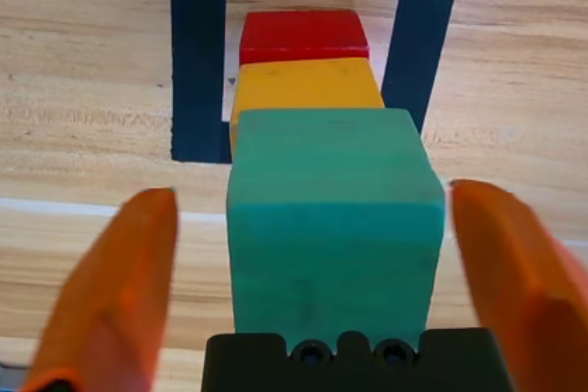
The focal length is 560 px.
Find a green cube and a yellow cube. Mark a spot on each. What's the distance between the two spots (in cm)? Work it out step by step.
Green cube: at (336, 197), depth: about 10.6 cm
Yellow cube: at (336, 82), depth: about 15.4 cm
Offset in the image plane: about 3.0 cm
Depth offset = 15.4 - 10.6 = 4.8 cm
Total distance = sqrt(offset in the image plane^2 + depth offset^2) = sqrt(3.0^2 + 4.8^2) = 5.7 cm
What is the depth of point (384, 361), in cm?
7.6
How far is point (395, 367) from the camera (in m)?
0.074
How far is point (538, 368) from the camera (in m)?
0.104
